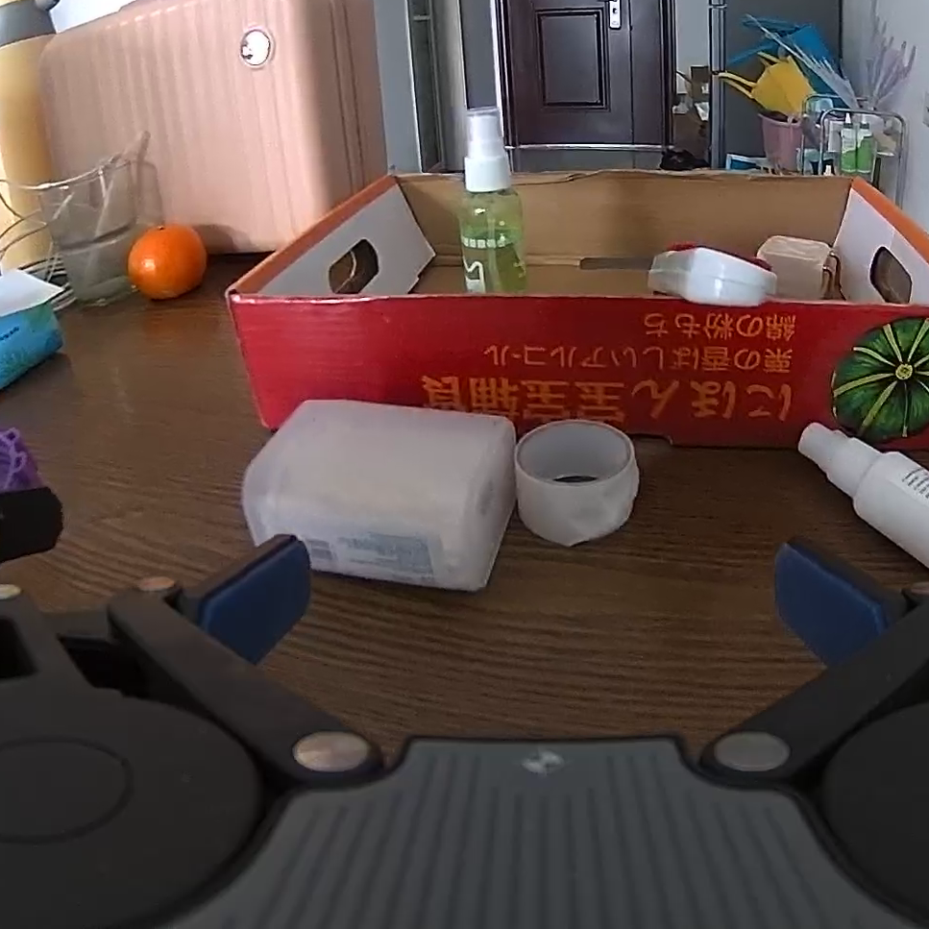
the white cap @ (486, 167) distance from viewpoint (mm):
339
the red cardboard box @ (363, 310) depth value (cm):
28
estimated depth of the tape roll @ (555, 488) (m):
0.24
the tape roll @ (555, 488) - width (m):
0.04
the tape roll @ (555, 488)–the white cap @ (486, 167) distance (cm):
17
